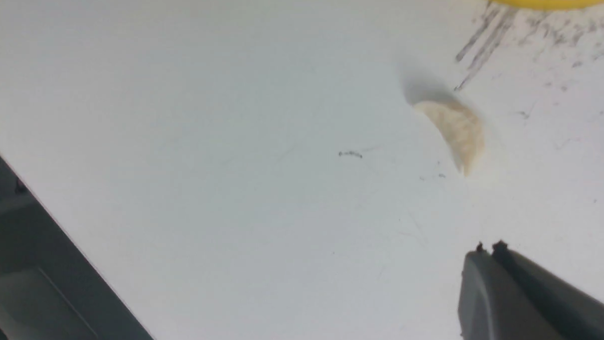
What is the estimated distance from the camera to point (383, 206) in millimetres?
307

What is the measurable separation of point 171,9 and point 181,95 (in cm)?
6.6

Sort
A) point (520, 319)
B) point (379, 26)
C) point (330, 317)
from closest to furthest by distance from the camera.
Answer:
point (520, 319)
point (330, 317)
point (379, 26)

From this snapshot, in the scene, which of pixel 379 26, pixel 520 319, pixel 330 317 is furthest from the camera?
pixel 379 26

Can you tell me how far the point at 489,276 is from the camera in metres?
0.095

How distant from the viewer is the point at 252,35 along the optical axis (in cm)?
32.9

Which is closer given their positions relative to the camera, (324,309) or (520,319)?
(520,319)

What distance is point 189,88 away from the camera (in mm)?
326

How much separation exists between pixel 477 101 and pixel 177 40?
0.709 ft

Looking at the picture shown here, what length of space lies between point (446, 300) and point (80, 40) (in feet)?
1.028

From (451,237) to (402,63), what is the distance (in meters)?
0.125

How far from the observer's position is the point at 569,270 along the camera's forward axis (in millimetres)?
296

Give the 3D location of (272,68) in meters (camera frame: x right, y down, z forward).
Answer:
(-0.021, -0.072, 0.325)

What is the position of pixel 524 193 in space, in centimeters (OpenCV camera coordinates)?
(14.9, 1.6, 30.3)

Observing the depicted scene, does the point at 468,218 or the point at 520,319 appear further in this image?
the point at 468,218

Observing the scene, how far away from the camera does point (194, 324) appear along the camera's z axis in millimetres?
305

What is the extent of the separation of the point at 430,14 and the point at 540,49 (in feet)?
0.262

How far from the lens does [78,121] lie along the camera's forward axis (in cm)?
32.7

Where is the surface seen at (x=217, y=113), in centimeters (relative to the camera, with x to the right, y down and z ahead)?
(-5.9, -4.0, 32.2)

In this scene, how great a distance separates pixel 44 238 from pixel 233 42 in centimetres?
18.8

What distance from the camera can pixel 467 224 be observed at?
30.3cm

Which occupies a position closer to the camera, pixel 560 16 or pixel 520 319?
pixel 520 319

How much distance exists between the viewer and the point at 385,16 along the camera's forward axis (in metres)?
0.327
